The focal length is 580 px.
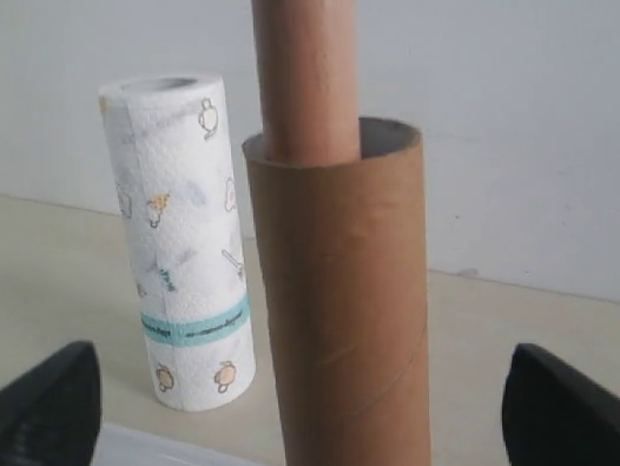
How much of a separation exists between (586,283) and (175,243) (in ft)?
1.24

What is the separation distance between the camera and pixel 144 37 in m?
0.67

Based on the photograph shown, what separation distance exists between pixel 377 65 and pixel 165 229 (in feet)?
0.90

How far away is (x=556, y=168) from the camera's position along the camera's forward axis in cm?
50.9

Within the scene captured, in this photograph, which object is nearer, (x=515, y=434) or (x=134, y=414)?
(x=515, y=434)

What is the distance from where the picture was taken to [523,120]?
1.662 ft

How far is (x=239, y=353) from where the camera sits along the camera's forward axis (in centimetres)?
45.0

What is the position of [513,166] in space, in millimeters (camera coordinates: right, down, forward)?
(184, -60, 527)

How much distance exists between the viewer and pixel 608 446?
82 millimetres

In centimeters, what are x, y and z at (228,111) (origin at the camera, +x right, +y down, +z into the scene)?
(-9.2, -13.7, 65.5)

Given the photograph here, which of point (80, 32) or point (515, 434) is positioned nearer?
point (515, 434)

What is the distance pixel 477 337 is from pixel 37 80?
65.4 centimetres

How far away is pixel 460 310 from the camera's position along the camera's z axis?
541 millimetres

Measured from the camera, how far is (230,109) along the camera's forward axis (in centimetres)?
65.3

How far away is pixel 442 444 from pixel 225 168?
24.0 cm

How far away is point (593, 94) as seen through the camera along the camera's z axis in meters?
0.47

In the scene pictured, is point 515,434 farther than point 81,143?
No

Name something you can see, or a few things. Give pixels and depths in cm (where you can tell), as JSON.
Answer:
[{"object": "paper towel roll", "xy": [179, 235], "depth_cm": 39.2}, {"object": "empty cardboard tube", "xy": [341, 336]}]
